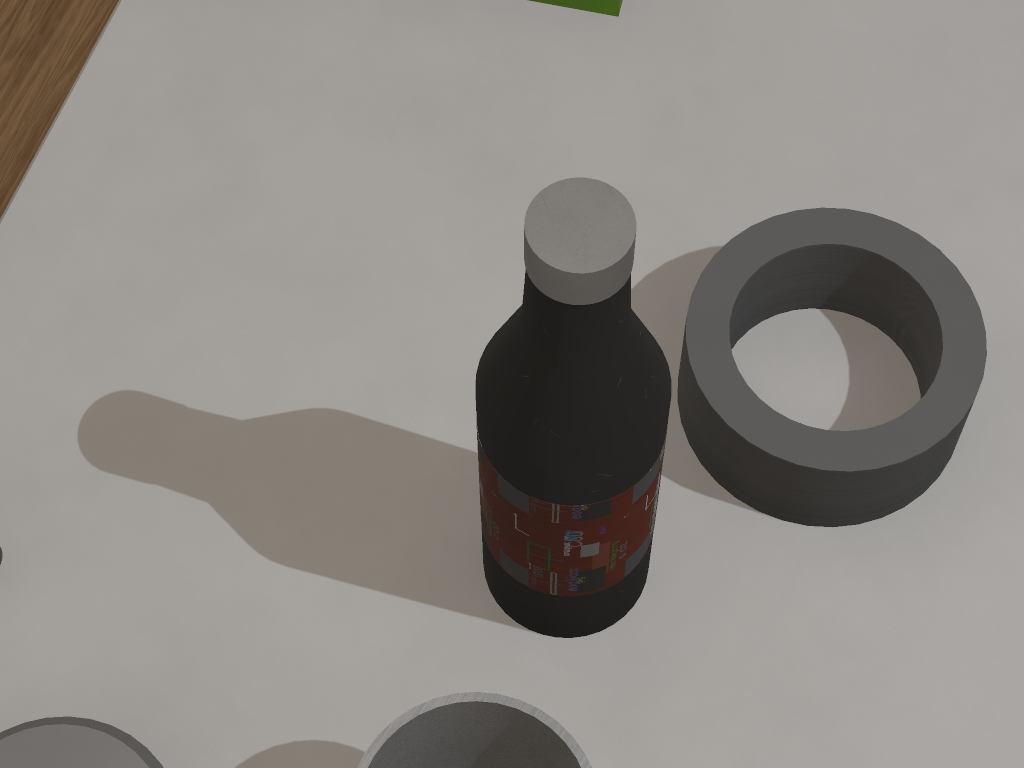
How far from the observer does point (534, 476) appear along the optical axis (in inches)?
25.61

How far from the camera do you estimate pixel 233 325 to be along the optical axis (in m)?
0.825

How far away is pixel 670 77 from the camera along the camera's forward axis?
34.51 inches

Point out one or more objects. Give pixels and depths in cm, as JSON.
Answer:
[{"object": "bottle", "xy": [571, 422], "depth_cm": 62.8}]

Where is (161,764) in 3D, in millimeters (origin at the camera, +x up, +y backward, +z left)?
(-126, -714, 116)

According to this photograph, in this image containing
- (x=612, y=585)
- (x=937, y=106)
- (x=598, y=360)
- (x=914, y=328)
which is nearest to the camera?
(x=598, y=360)

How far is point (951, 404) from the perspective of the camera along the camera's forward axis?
753 millimetres

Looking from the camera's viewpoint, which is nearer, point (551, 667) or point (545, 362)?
point (545, 362)

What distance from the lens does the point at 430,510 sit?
0.789 metres

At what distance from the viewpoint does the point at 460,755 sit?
0.693m

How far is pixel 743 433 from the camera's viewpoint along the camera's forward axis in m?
0.749

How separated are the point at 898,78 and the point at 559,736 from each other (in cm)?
34.9

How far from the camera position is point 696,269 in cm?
83.5

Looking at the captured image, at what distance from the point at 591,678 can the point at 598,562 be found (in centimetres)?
6.8

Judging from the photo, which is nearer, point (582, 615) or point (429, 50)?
point (582, 615)

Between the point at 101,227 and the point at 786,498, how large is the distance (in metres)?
0.289

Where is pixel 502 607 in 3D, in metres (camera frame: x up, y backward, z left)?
(-0.080, -0.768, 0.003)

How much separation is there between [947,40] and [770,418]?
22.1cm
